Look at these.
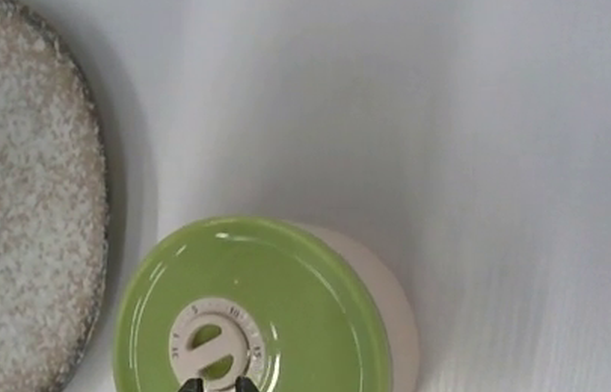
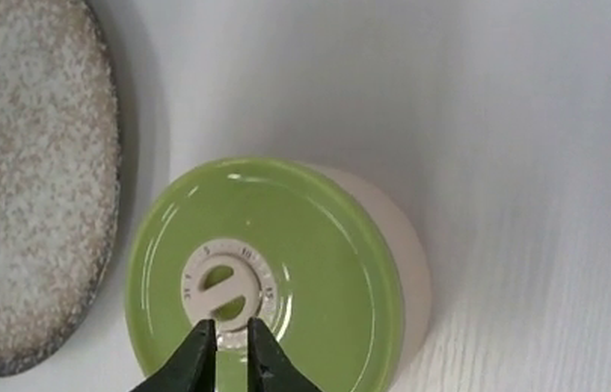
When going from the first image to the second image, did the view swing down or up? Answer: down
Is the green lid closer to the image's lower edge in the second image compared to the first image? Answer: no
